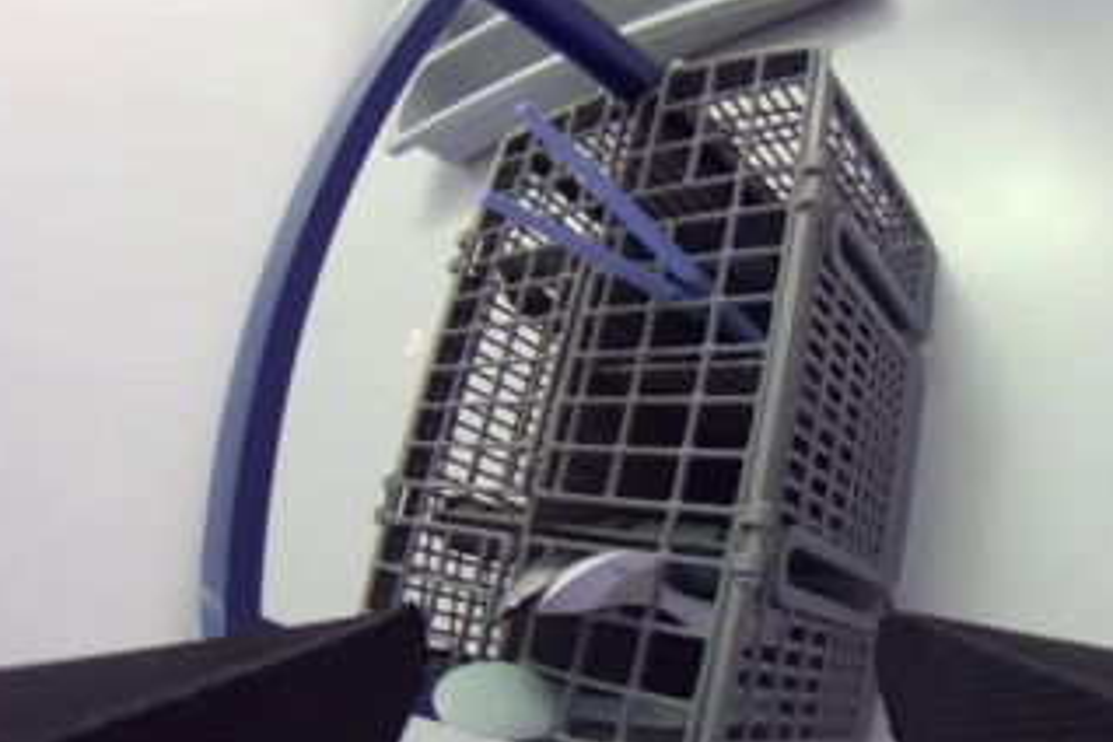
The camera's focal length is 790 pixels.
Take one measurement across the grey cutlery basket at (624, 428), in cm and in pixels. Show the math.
Actual size ≈ 17.4 cm
Edge pixels: (432, 364), (914, 433)
Size in the image = sqrt((914 - 432)^2 + (433 - 364)^2) = 487 px
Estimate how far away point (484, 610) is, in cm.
22.2
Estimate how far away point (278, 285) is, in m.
0.159
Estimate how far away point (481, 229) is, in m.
0.298
